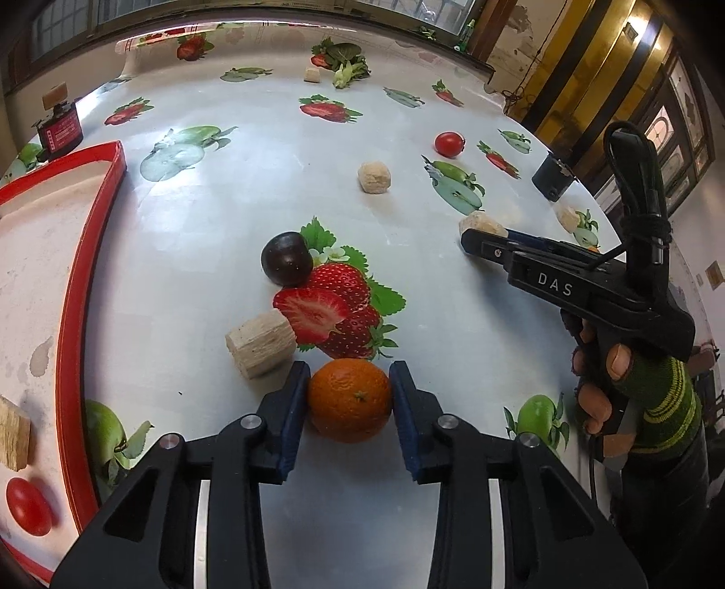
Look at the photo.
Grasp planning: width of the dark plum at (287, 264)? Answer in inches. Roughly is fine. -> 1
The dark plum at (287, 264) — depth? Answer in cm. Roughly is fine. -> 14
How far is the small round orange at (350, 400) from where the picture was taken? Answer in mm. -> 99
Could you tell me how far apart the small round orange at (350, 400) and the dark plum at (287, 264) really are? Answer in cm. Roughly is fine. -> 7
